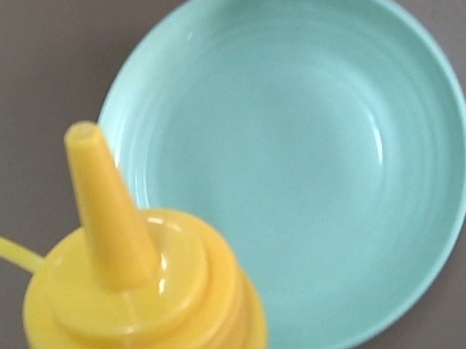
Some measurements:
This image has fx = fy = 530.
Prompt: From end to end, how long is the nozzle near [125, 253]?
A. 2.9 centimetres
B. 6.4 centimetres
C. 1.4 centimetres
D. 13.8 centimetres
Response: A. 2.9 centimetres

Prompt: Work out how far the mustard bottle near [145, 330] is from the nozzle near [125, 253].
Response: 1.4 centimetres

